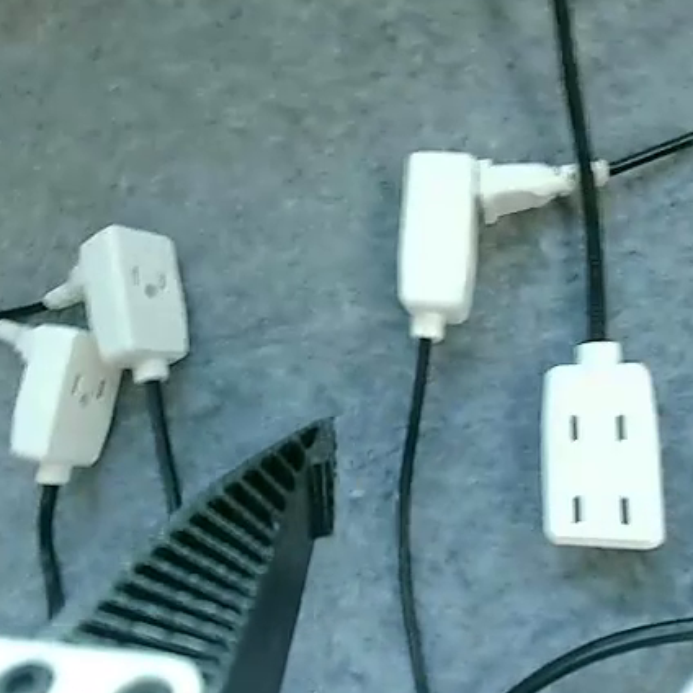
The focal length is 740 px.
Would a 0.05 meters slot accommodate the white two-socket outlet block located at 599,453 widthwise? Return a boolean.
true
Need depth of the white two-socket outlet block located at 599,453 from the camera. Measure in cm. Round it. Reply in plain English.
Seen from the camera, the white two-socket outlet block located at 599,453 lies at a depth of 21 centimeters.
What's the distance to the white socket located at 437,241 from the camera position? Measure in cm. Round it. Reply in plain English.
From the lens, the white socket located at 437,241 is about 24 centimeters away.
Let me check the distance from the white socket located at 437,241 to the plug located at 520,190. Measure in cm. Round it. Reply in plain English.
The vector from the white socket located at 437,241 to the plug located at 520,190 has a length of 4 centimeters.
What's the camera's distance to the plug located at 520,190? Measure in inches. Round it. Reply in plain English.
The estimated depth of the plug located at 520,190 from the camera is 10 inches.
